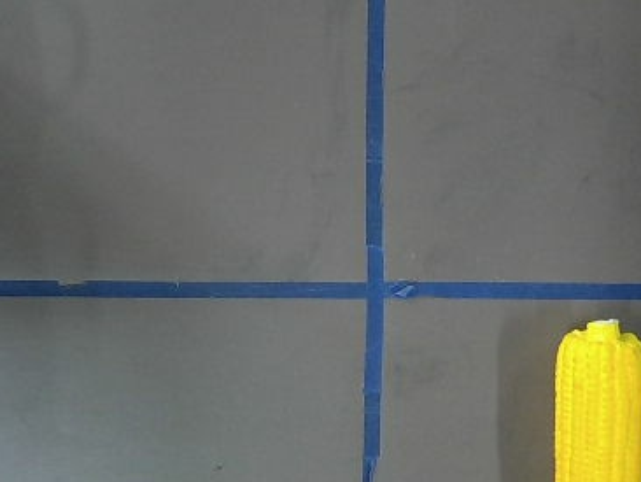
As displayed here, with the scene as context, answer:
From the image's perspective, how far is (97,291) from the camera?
0.484 m

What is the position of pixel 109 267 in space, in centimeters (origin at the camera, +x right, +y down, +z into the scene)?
(-12.6, 1.6, 48.3)

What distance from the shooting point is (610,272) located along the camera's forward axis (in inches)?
19.15

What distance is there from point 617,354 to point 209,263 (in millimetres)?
236

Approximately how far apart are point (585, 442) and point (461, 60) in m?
0.227

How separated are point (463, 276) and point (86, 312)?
0.226m

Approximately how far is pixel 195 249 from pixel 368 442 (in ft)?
0.513

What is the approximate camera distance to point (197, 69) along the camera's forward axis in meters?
0.476

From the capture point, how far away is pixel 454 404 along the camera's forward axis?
49.1cm

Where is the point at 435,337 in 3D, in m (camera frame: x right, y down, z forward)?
(0.068, 0.058, 0.488)

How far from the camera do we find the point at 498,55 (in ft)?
1.566

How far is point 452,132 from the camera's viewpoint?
0.480 metres

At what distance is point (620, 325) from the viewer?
0.489 metres

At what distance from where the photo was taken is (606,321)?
0.463 metres

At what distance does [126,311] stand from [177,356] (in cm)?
4.1

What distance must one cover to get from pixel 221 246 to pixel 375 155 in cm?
10.6

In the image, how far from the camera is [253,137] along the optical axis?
47.9 centimetres

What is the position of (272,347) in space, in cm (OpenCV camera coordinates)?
(-2.9, 6.4, 48.7)
